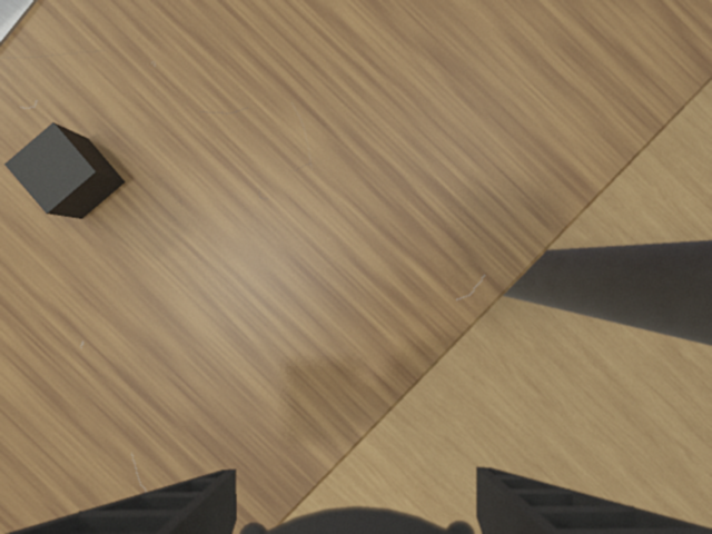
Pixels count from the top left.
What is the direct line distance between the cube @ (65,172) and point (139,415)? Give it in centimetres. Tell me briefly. My estimate is 11.5 centimeters.
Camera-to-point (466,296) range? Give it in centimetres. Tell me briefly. Point (466,296) sits about 23.6 centimeters away.
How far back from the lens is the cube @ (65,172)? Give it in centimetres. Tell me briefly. Somewhere near 20.8 centimeters.
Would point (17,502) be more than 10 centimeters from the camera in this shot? Yes
